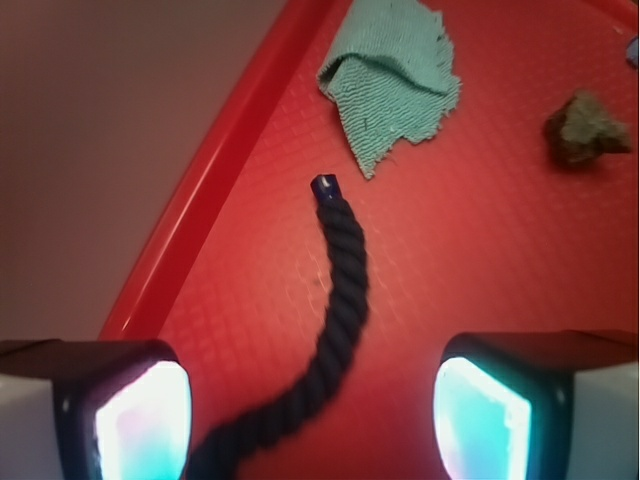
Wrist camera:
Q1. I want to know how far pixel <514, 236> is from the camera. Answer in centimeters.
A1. around 15.4cm

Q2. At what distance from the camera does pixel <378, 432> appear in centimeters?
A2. around 14.1cm

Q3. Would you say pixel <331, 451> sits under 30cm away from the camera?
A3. yes

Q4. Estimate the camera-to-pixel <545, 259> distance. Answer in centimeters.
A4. around 15.0cm

